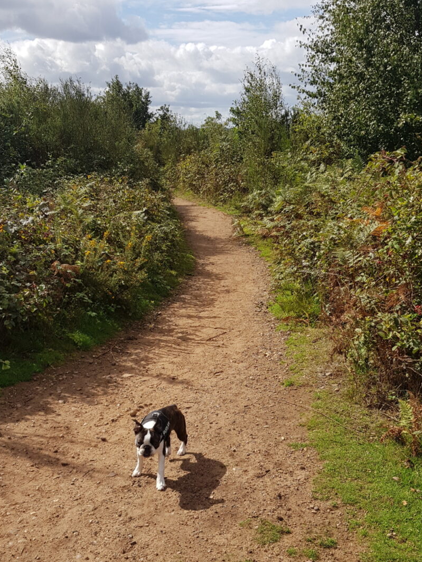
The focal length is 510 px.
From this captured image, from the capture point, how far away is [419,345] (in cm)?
539

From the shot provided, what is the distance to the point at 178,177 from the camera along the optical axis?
32.0 metres

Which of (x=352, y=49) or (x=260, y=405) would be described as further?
(x=352, y=49)

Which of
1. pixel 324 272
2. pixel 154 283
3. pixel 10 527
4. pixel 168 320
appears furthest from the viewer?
pixel 154 283

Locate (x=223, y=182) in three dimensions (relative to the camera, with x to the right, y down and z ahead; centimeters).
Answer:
(58, -485, 2580)

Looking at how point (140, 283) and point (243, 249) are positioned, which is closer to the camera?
point (140, 283)

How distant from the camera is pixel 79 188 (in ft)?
43.7

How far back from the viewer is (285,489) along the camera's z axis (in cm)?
469

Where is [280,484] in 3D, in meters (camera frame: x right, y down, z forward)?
(0.68, 1.97, 4.77)

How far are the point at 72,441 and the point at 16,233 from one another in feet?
14.6

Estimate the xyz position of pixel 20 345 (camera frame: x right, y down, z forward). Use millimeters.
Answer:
(-2916, 992, 7610)

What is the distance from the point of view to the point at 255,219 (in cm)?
1982

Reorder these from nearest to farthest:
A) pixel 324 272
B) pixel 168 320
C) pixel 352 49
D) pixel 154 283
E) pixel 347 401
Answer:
pixel 347 401
pixel 324 272
pixel 168 320
pixel 154 283
pixel 352 49

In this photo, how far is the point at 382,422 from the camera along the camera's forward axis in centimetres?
546

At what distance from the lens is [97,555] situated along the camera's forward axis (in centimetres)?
387

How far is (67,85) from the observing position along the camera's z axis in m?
20.8

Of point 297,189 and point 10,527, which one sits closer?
point 10,527

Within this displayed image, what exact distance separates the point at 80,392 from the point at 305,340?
3.73 m

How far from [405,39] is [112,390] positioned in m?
13.3

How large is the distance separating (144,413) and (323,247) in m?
4.29

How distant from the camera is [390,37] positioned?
14.9m

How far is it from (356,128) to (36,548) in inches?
571

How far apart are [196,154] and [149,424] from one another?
27.6 metres
